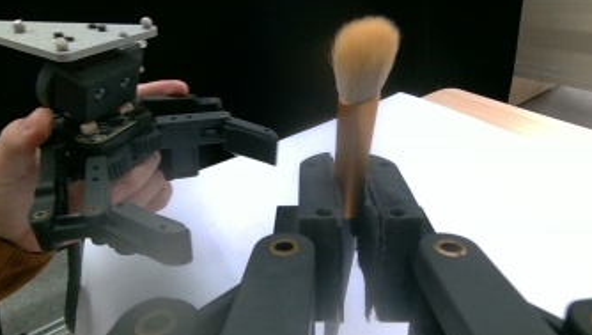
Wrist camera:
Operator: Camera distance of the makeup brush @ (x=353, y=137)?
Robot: 3.3 in.
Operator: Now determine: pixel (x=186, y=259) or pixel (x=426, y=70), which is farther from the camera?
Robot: Pixel (x=426, y=70).
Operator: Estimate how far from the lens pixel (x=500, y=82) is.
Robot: 50.0 in.
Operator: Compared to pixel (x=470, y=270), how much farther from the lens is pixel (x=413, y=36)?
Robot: 42.7 in.
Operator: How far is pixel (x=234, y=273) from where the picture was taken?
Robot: 13.9 in.
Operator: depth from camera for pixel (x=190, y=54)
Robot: 36.1 in.
